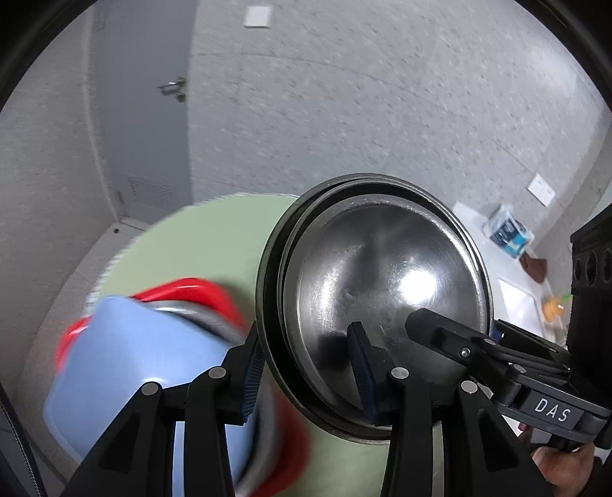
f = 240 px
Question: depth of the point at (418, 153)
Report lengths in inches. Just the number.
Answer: 23.4

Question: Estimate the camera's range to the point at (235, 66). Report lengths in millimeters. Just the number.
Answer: 510

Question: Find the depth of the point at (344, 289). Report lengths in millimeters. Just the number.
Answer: 129

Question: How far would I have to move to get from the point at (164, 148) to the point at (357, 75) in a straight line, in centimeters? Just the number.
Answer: 87.7

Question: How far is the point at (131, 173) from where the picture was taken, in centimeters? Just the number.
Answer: 103.2

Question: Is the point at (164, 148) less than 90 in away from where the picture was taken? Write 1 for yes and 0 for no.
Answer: 1

